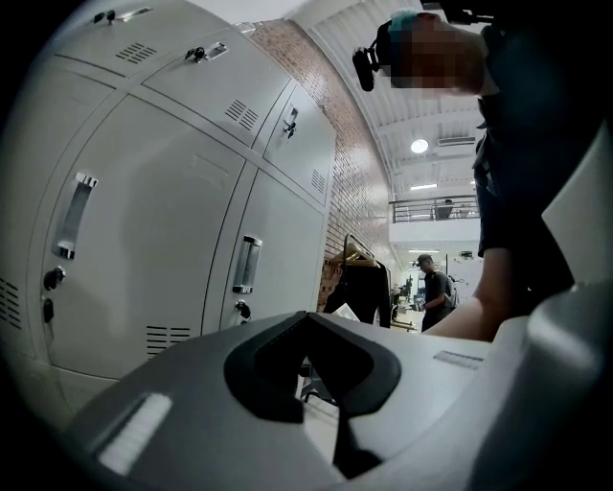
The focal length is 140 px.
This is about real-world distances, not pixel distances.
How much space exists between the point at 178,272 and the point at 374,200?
129.80 inches

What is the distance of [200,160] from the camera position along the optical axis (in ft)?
0.607

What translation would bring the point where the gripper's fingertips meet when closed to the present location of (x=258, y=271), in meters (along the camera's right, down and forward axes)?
(-0.105, 0.001, 0.167)

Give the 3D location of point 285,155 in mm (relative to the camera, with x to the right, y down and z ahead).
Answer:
(-54, -229, 338)

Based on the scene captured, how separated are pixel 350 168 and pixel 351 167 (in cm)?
10.1

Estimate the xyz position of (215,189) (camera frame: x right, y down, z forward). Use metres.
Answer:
(-0.152, -0.092, 0.209)

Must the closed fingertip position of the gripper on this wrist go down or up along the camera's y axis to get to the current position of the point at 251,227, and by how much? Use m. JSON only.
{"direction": "up", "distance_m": 0.086}

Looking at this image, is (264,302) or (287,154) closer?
(264,302)

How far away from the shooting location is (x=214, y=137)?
7.76 inches

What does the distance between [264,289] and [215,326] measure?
119 millimetres

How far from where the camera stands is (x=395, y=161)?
13.381ft

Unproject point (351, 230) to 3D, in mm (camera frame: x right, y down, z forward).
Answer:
(576, -177, 1788)

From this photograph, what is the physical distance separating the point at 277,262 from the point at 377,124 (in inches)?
198.89

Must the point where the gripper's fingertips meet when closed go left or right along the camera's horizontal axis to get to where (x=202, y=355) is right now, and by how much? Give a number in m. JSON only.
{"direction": "left", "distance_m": 0.057}

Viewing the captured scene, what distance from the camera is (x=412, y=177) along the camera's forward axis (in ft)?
14.176

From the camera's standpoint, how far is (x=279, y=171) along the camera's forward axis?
0.321 m

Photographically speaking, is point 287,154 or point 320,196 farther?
point 320,196

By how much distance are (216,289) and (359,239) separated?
80.16 inches

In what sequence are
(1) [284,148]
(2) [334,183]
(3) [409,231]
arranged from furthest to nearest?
1. (3) [409,231]
2. (2) [334,183]
3. (1) [284,148]

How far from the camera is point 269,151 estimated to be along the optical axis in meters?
0.298

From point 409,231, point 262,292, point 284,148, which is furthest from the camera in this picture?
point 409,231

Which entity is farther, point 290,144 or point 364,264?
point 364,264

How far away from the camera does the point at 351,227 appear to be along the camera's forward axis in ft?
5.870

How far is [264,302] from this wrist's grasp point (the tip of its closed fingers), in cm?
21.2

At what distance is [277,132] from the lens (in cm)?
31.3

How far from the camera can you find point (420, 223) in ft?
12.235

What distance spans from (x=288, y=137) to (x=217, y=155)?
7.53 inches
